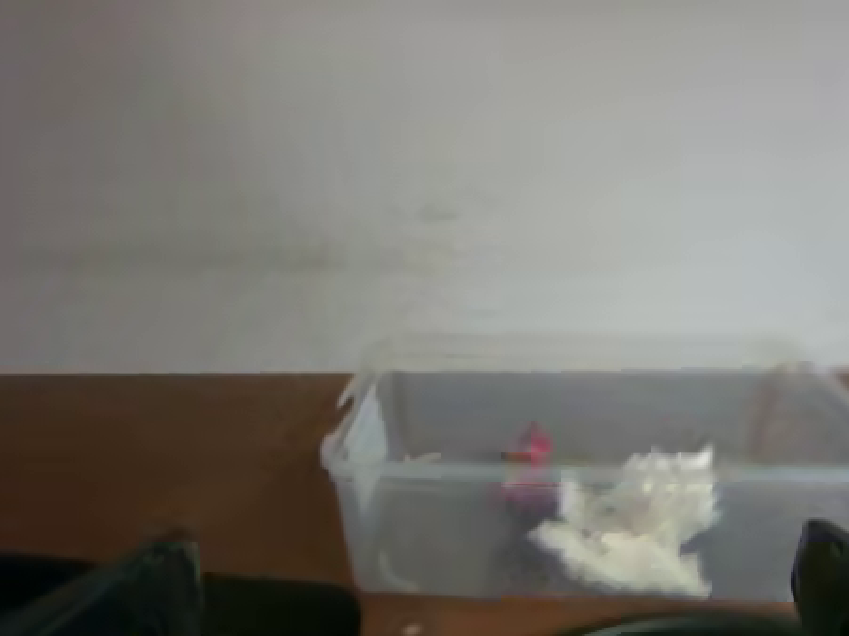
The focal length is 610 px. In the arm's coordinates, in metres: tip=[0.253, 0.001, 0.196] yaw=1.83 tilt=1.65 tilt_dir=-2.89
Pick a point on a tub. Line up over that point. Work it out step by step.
Tub: pixel (445, 492)
Going straight down, the gripper lands: below the image
Error right in the image ≈ -0.029 m
Error up in the image ≈ 0.193 m
Image right, in the arm's axes = (cos(yaw), sin(yaw)) = (cos(1.83), sin(1.83)) = (-0.256, 0.967)
Image up, in the arm's axes = (-sin(yaw), cos(yaw)) = (-0.967, -0.256)
Move = error right × image right + error up × image up = -0.029 × (-0.256, 0.967) + 0.193 × (-0.967, -0.256) = (-0.179, -0.077) m
Target = tip + move = (0.253, 0.001) + (-0.179, -0.077) = (0.074, -0.076) m
Distance to move = √((-0.179)² + (-0.077)²) = 0.195 m
Lined up before moving (within 0.02 m)? 0.195 ≥ 0.02, so no
